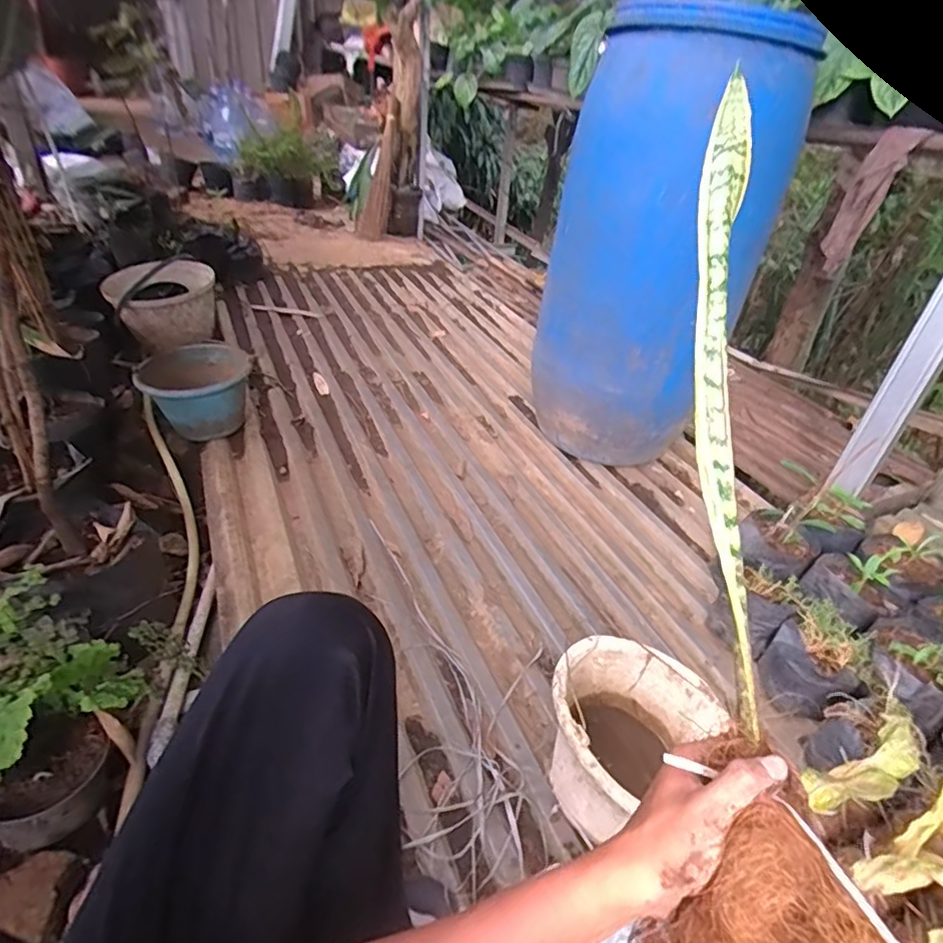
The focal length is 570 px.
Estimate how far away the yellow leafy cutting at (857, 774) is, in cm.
72.5
